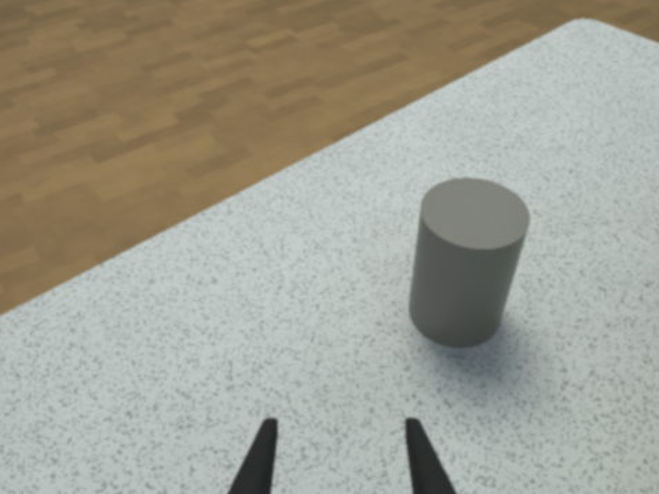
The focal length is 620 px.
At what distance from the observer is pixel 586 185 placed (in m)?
0.329

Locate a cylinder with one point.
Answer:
[465, 260]

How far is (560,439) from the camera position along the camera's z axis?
225 mm

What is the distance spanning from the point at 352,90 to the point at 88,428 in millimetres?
1662

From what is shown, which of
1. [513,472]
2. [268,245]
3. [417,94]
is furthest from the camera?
[417,94]

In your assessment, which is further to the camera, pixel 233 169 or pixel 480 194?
pixel 233 169

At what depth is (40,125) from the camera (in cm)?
168.3

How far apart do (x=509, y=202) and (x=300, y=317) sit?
9.9 cm

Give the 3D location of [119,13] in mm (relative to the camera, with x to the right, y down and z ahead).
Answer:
(-746, -828, 2187)

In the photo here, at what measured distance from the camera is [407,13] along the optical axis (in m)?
2.164

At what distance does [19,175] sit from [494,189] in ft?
5.058

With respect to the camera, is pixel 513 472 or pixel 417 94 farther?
pixel 417 94

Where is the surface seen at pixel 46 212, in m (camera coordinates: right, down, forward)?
(-0.655, -0.079, 1.427)

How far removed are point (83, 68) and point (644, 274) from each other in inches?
76.55

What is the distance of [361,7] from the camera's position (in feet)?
7.219

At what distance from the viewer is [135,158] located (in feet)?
5.155

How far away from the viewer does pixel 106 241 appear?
1.357m

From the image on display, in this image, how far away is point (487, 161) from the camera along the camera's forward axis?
344mm
